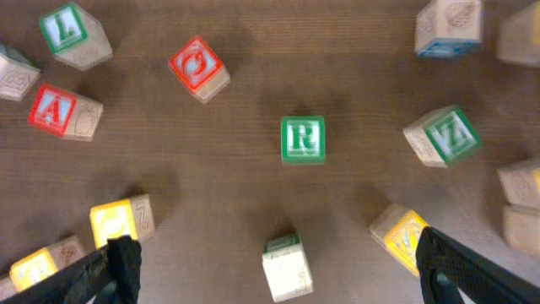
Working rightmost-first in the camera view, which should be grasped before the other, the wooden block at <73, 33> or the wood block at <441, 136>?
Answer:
the wood block
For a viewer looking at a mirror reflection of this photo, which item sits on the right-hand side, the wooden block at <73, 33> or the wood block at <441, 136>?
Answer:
the wooden block
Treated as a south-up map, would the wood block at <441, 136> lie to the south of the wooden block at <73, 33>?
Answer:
no
